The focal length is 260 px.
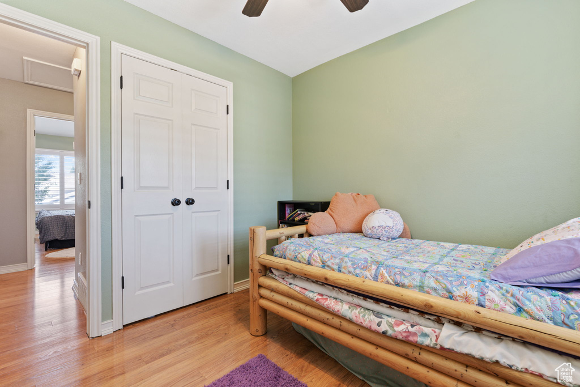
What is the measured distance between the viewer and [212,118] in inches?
102

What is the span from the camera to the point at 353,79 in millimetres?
2797

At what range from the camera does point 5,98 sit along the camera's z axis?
10.7 ft

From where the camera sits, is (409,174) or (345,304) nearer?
(345,304)

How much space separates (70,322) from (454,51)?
12.4 ft

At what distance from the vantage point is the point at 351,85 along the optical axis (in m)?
2.82

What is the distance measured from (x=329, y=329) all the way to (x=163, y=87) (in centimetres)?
226

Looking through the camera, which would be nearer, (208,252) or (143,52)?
(143,52)

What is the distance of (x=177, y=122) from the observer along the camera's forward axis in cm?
234

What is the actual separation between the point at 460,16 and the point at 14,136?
16.6 ft

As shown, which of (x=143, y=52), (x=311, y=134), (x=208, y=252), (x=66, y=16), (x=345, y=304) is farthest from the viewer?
(x=311, y=134)

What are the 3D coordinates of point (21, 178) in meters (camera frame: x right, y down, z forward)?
(-3.47, -0.19, 3.42)

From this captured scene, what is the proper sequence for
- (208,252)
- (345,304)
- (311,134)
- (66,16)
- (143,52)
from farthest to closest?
1. (311,134)
2. (208,252)
3. (143,52)
4. (66,16)
5. (345,304)

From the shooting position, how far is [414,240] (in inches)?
82.7

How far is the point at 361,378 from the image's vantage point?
1.46m

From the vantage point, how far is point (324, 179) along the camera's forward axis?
121 inches

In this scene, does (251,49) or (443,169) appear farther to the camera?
(251,49)

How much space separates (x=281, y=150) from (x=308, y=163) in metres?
0.38

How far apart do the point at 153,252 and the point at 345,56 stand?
2.72 m

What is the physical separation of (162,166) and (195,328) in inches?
52.6

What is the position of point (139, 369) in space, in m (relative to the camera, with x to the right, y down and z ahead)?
(-0.89, 1.04, 1.56)

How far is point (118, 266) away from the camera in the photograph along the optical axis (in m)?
2.04

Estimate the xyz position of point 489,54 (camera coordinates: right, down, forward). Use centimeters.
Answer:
(149, -104, 198)
